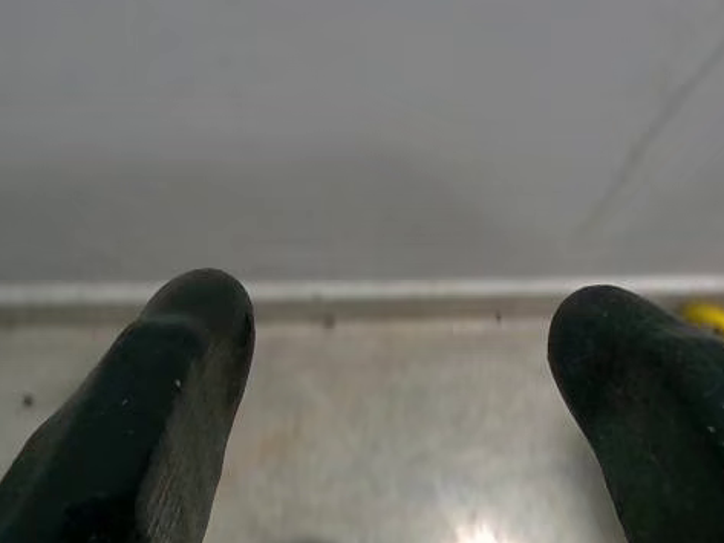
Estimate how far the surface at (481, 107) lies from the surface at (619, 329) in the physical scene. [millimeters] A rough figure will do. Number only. 298
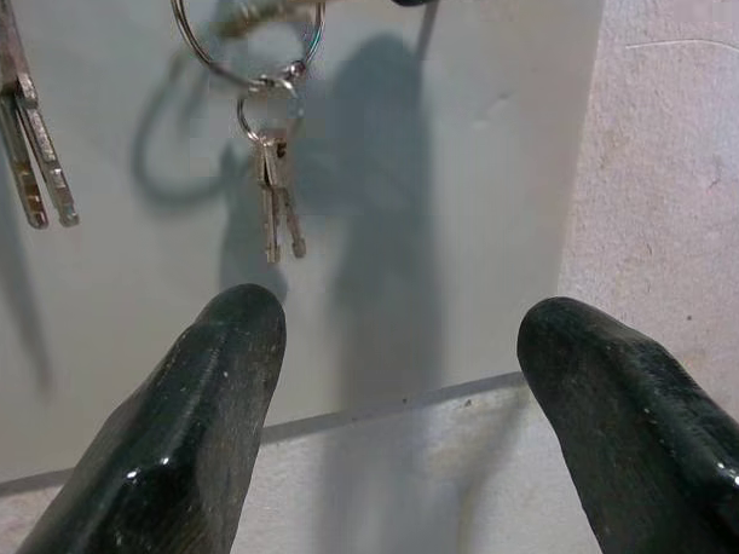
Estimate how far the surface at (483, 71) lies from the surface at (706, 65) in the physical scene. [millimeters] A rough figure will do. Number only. 101
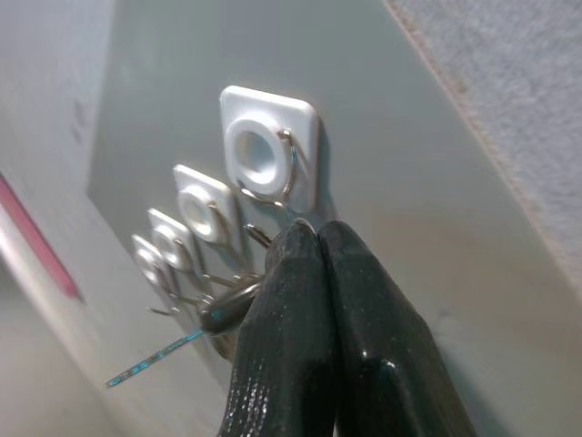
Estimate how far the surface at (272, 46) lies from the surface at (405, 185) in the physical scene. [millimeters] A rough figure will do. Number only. 56
